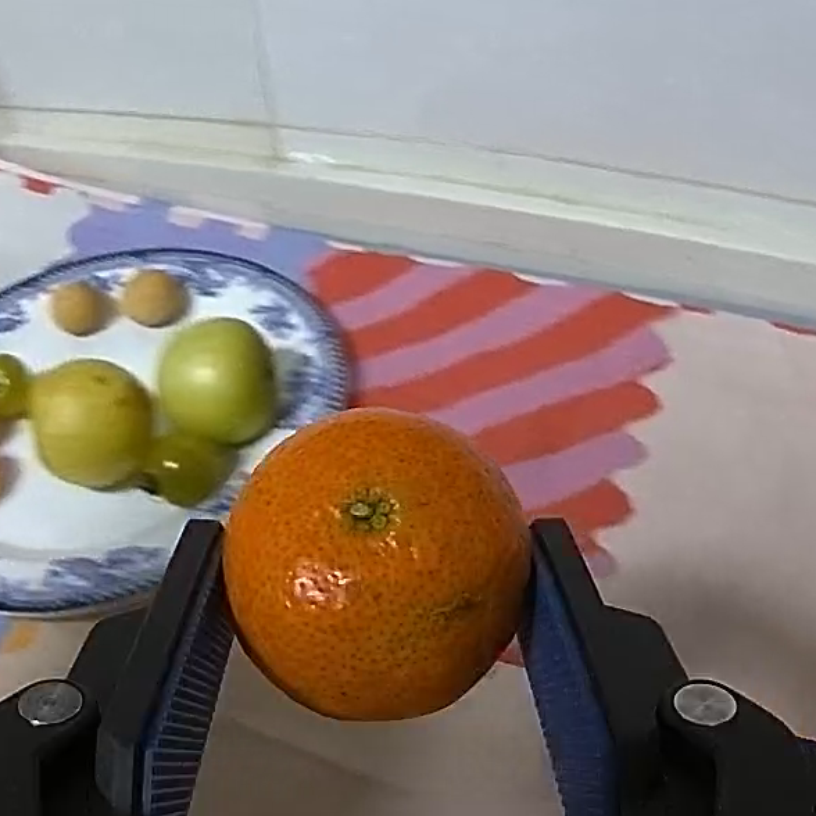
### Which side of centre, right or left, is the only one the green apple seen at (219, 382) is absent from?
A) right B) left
A

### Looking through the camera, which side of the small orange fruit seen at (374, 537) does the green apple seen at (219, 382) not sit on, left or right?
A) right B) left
A

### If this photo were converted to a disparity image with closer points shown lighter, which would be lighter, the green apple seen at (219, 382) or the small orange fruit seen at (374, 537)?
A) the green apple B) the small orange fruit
B

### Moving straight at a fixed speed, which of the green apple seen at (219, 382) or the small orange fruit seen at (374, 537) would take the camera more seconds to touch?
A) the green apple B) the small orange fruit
A

